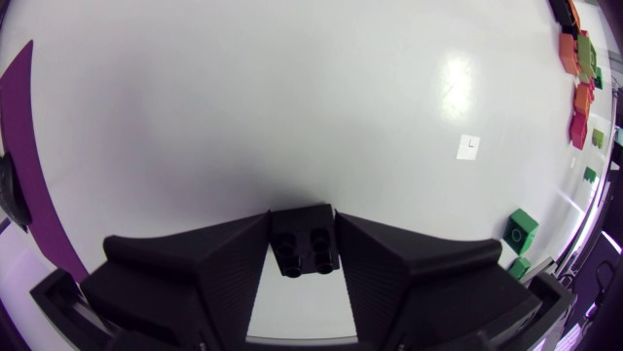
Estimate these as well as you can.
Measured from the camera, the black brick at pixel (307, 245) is 10.0 centimetres away.
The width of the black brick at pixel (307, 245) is 3.1 centimetres.
